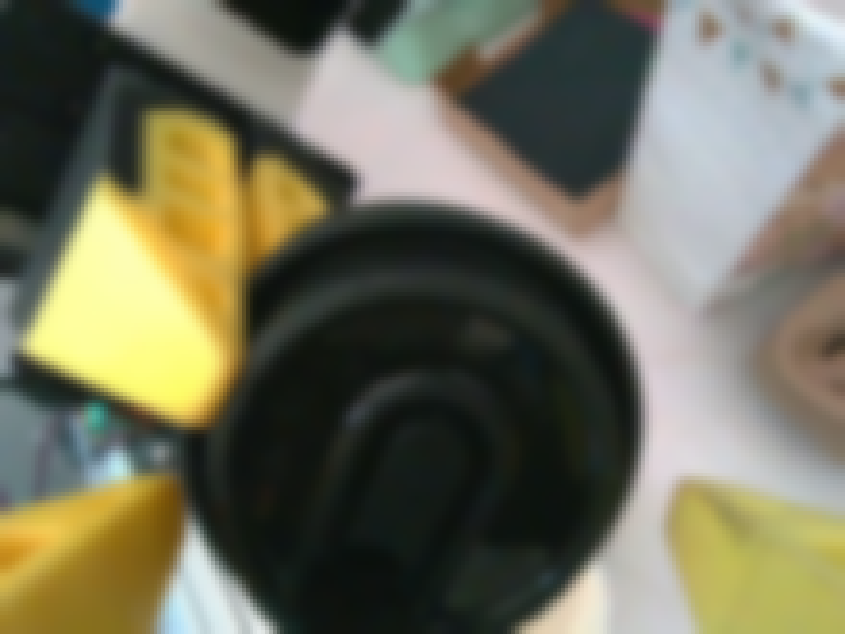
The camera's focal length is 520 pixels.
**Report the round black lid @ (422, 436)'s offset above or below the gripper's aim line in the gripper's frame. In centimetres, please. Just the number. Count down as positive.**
-1.9

